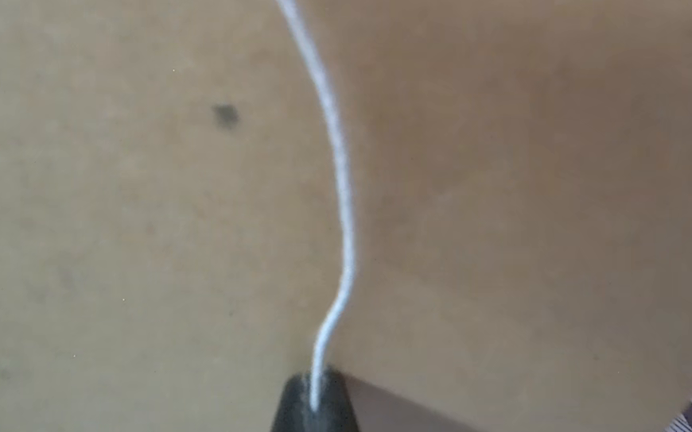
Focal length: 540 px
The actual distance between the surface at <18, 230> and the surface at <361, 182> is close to 0.051 m.
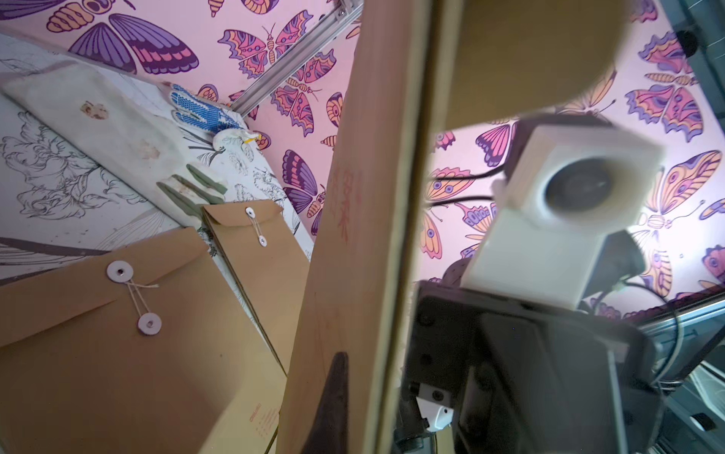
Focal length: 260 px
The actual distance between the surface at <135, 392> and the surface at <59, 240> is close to 0.163 m.
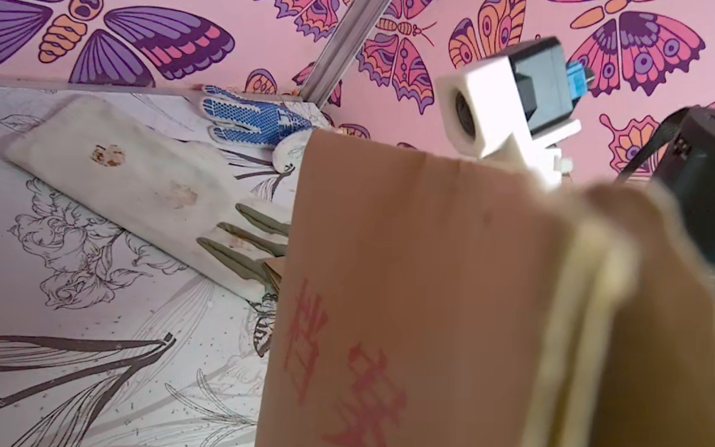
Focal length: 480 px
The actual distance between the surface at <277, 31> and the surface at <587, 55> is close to 0.451 m.
